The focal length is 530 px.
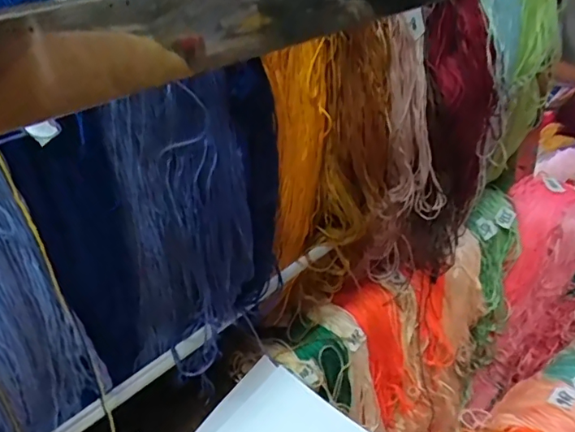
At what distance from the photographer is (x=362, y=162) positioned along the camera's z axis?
14.38 inches

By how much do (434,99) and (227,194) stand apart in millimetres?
198

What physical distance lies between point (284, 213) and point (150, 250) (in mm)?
102

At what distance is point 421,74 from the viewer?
1.285 feet

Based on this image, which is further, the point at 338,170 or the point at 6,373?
the point at 338,170

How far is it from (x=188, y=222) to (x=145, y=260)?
30 mm

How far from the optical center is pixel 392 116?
38.4 centimetres

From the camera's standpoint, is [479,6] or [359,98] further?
[479,6]

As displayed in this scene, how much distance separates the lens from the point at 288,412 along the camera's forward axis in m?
0.383

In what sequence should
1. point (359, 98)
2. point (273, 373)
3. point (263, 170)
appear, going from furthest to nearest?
point (273, 373) → point (359, 98) → point (263, 170)

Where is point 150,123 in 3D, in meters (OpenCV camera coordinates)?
(-0.067, -0.045, 0.260)

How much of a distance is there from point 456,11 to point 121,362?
0.336 meters

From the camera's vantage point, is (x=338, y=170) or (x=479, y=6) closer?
(x=338, y=170)

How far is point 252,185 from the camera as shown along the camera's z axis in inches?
12.14

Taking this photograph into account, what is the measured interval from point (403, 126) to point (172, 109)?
0.192 m

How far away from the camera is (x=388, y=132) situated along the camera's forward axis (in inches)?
15.05

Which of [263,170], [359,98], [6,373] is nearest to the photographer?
[6,373]

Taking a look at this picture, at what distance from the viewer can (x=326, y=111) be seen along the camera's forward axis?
0.339 metres

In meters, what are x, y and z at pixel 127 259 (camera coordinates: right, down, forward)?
(-0.083, 0.023, 0.279)

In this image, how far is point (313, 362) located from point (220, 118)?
224 millimetres

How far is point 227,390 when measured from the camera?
1.301ft

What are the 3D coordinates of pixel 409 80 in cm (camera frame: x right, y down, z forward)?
(8.8, -9.8, 38.5)

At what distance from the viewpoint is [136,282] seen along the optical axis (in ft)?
0.948
